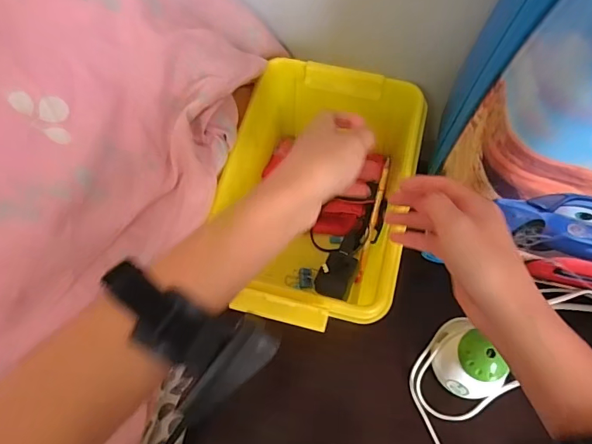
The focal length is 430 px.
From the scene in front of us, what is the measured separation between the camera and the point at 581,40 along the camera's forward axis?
23.0 cm

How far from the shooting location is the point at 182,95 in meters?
0.408

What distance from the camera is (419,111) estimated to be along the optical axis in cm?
47.3

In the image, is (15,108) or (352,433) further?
(352,433)

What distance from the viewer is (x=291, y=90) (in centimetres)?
53.5

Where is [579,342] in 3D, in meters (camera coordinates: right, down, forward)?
(0.164, 0.070, 0.241)

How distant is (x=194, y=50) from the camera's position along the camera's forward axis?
16.23 inches

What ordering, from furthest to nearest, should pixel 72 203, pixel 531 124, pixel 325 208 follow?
pixel 325 208
pixel 72 203
pixel 531 124

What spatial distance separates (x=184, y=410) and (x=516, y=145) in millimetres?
274

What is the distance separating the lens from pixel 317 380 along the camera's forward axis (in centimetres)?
64.2

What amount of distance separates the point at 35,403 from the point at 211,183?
23.6 centimetres

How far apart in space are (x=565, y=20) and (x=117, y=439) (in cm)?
43.0

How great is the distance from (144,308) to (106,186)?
17.3 centimetres

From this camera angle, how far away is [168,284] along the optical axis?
23.9 cm

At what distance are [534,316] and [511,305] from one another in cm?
1.3

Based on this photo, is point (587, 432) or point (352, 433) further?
point (352, 433)

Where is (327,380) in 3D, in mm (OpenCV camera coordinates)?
(47, 234, 640)

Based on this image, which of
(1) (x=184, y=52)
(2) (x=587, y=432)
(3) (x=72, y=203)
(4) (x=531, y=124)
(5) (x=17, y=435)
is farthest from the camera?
(1) (x=184, y=52)

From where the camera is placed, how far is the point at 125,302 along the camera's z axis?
0.777ft

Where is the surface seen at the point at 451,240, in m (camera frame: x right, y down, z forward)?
(0.100, 0.012, 0.274)

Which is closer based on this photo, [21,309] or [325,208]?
[21,309]

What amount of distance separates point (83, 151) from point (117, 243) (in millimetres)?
81

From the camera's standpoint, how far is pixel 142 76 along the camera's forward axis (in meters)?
0.388
